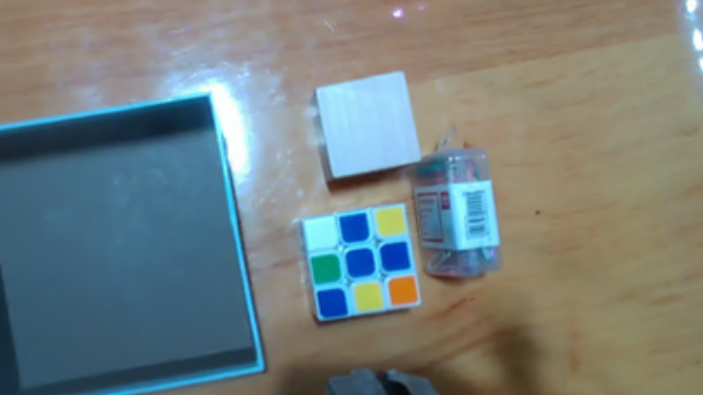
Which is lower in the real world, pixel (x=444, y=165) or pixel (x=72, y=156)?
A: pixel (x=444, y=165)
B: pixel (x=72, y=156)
B: pixel (x=72, y=156)
